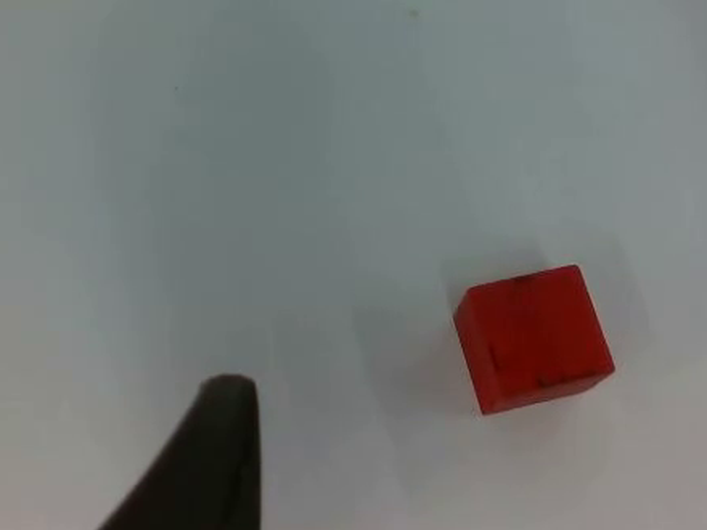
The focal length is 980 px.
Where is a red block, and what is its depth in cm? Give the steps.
Pixel: (532, 338)
Endpoints: (465, 355), (600, 321)
Apparent span = sqrt((600 - 465)^2 + (355 - 321)^2) = 139 px
Physical span ≈ 6.3 cm
Depth = focal length * physical span / apparent span = 980 * 6.3 / 139 = 44.4 cm
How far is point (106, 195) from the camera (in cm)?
49.7
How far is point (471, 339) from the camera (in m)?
0.44
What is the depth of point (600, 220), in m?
0.49
